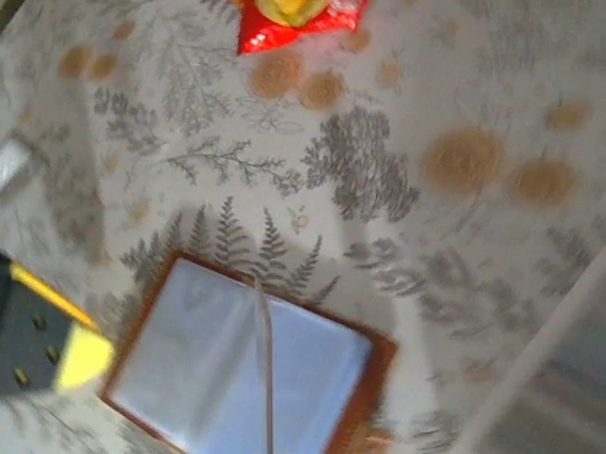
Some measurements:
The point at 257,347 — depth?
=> Approx. 300 millimeters.
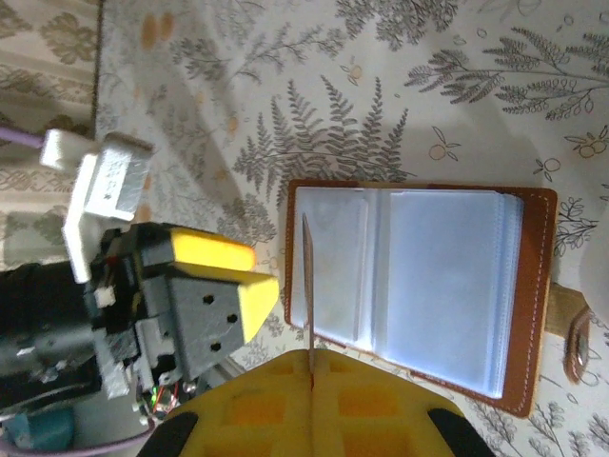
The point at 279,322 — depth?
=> Approx. 280 millimeters.
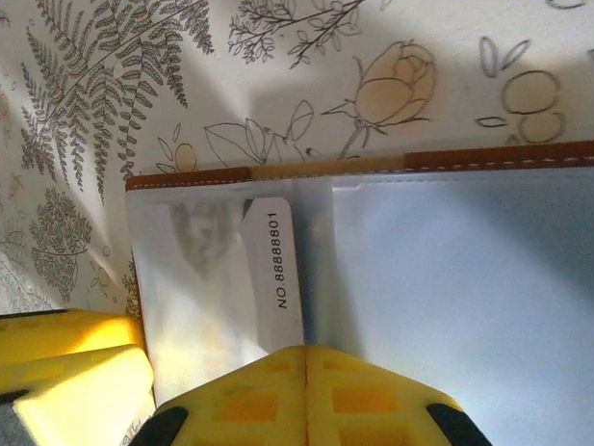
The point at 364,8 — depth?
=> Approx. 82 millimeters.
